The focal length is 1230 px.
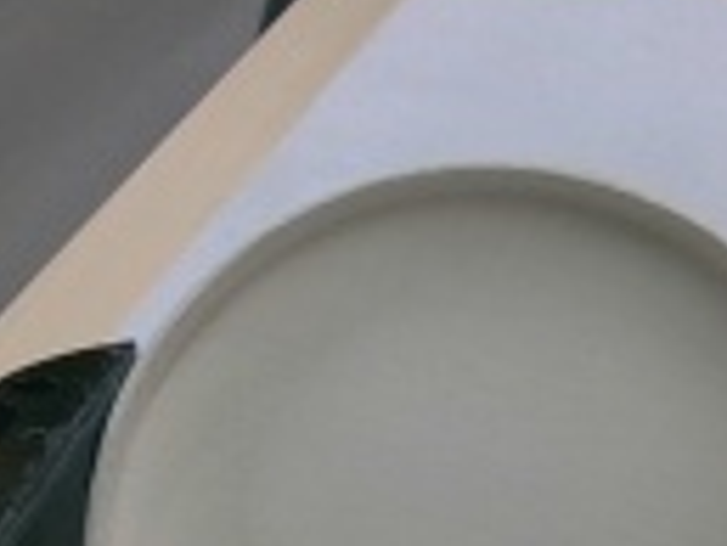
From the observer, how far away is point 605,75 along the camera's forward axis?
617 millimetres

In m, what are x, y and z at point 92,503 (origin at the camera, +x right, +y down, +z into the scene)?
(-0.019, 0.017, 0.087)

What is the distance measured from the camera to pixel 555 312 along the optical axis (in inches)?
3.53

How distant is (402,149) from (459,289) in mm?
503

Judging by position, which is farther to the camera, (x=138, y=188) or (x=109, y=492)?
(x=138, y=188)

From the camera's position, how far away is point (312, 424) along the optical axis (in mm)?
89

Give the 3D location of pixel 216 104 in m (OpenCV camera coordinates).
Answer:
(-0.078, -0.088, 0.666)

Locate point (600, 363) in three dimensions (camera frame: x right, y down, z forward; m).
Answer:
(0.017, 0.007, 0.089)

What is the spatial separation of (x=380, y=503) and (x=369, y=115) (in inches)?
21.07

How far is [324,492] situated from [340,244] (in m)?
0.018

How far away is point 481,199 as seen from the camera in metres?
0.091

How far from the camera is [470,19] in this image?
668 mm

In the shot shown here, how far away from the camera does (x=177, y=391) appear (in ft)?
0.294

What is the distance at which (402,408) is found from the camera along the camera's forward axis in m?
0.089

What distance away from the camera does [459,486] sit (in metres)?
0.087

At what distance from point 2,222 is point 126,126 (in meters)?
0.233

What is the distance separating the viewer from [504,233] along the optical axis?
0.298 feet

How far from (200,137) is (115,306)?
12.7cm

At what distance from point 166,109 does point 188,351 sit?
5.611 feet
